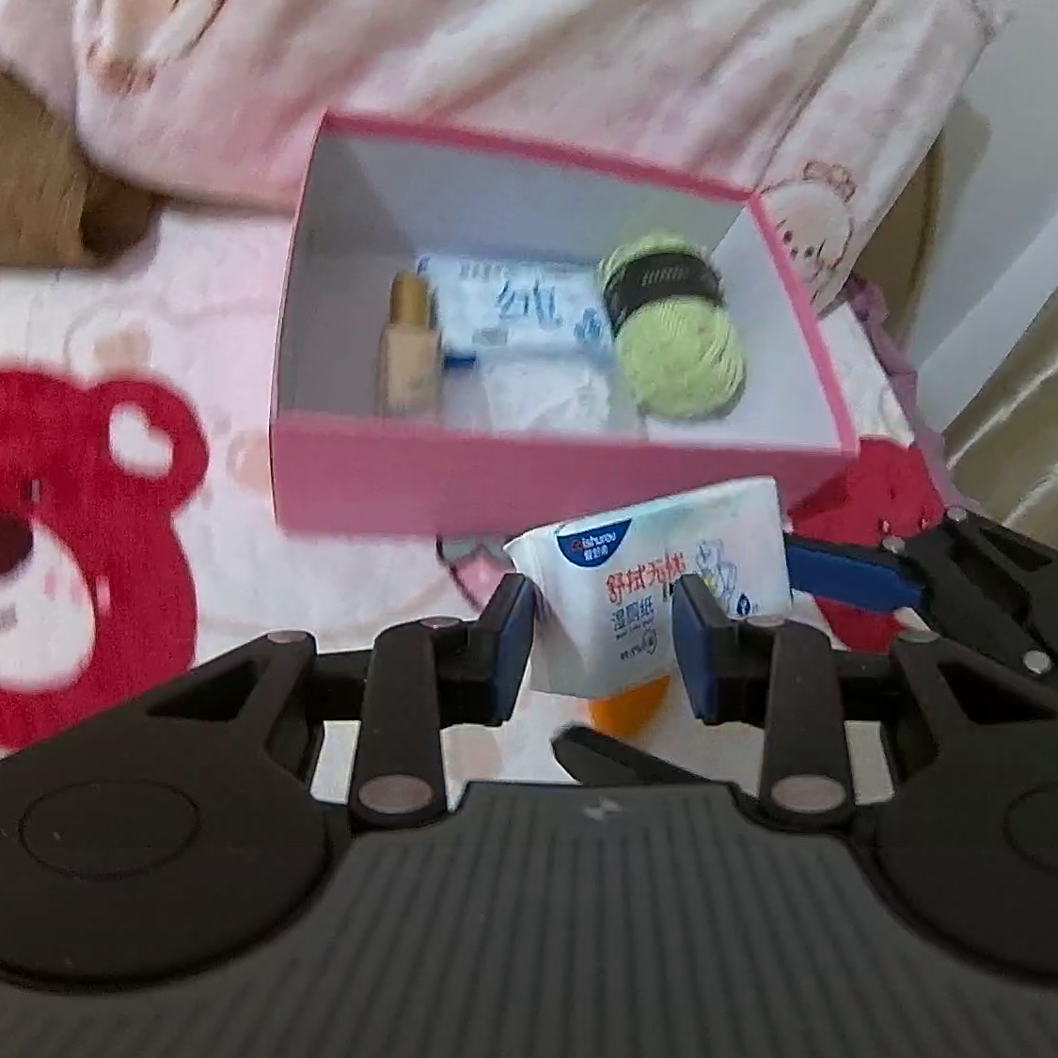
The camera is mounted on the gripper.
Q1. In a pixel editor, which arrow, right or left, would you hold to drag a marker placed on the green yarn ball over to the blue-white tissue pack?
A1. Left.

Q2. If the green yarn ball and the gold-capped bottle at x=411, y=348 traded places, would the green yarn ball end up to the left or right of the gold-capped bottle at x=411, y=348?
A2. Left.

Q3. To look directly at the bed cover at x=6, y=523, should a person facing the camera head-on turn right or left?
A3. Right.

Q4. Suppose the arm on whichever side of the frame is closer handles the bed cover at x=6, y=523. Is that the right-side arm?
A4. No.

